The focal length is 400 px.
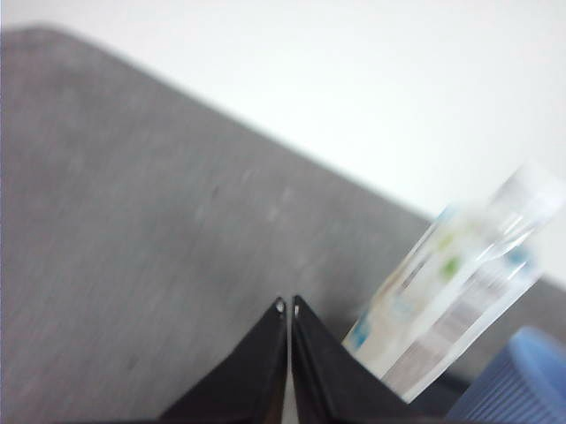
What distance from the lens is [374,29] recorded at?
2.030 ft

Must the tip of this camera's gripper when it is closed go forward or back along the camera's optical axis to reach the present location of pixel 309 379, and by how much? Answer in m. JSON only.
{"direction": "back", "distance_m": 0.039}

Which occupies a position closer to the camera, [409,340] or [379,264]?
[409,340]

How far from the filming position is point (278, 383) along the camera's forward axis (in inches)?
3.83

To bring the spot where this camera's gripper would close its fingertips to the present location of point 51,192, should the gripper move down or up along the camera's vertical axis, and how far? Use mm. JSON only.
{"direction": "up", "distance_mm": 47}

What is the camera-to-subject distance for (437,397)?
1.211 ft

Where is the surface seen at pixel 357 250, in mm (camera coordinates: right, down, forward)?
(91, 50, 531)

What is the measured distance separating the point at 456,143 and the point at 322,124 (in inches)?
9.27

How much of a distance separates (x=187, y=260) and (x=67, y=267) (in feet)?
0.311

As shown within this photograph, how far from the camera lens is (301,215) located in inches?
20.94

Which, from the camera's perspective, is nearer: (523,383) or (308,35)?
(523,383)

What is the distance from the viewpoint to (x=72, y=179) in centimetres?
36.6

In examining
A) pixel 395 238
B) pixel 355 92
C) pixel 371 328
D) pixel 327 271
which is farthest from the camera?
pixel 355 92

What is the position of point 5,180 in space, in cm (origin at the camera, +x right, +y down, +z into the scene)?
(-23.0, -2.6, 32.6)

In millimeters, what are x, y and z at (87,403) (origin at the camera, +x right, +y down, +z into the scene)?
(-112, 107, 225)

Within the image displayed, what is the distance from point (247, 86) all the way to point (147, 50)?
0.553 ft

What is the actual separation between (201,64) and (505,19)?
0.472m

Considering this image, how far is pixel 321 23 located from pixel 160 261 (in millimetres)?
464

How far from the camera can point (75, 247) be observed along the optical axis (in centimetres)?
30.7

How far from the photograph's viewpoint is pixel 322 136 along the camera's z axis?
70.6 cm

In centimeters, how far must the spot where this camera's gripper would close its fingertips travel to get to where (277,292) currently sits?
26.1

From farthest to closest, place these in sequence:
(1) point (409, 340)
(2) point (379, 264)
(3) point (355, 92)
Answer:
(3) point (355, 92) > (2) point (379, 264) > (1) point (409, 340)

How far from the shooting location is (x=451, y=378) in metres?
0.402

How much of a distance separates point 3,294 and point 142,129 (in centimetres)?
30.2

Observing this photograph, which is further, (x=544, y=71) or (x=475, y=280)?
(x=544, y=71)

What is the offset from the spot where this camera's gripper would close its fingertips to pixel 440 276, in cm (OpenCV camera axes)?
(8.5, 0.7, 10.6)

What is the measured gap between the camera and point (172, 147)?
0.509 metres
